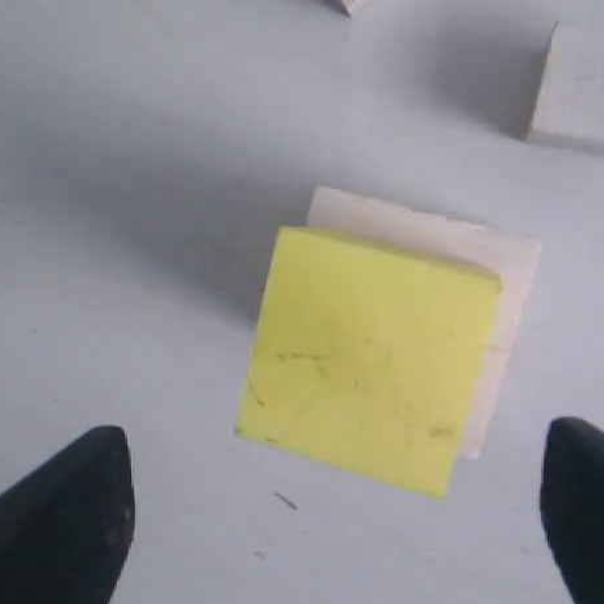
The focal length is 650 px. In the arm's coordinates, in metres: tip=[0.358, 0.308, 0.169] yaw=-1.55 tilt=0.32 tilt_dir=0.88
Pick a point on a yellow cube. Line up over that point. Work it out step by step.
Yellow cube: at (373, 338)
Going straight down, the gripper lands at: (379, 390)
Gap right in the picture ≈ -0.002 m
Gap up in the picture ≈ 0.014 m
Picture right, in the arm's axes = (cos(yaw), sin(yaw)) = (cos(-1.55), sin(-1.55)) = (0.021, -1.000)
Picture up, in the arm's axes = (-sin(yaw), cos(yaw)) = (1.000, 0.021)
Move = gap right × picture right + gap up × picture up = -0.002 × (0.021, -1.000) + 0.014 × (1.000, 0.021) = (0.014, 0.002) m
New position = tip + move = (0.358, 0.308) + (0.014, 0.002) = (0.372, 0.310) m
Length of the move = √(0.014² + 0.002²) = 0.014 m
Lined up already (within 0.02 m)? 0.014 < 0.02, so yes
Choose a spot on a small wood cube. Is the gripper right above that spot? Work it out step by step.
Small wood cube: at (595, 91)
Going straight down, the gripper lands at: (379, 390)
Gap right in the picture ≈ 0.063 m
Gap up in the picture ≈ 0.091 m
Picture right, in the arm's axes = (cos(yaw), sin(yaw)) = (cos(-1.55), sin(-1.55)) = (0.021, -1.000)
Picture up, in the arm's axes = (-sin(yaw), cos(yaw)) = (1.000, 0.021)
Move = gap right × picture right + gap up × picture up = 0.063 × (0.021, -1.000) + 0.091 × (1.000, 0.021) = (0.092, -0.061) m
New position = tip + move = (0.358, 0.308) + (0.092, -0.061) = (0.450, 0.247) m
Length of the move = √(0.092² + (-0.061)²) = 0.110 m
Lined up (within 0.02 m)? 0.110 ≥ 0.02, so no
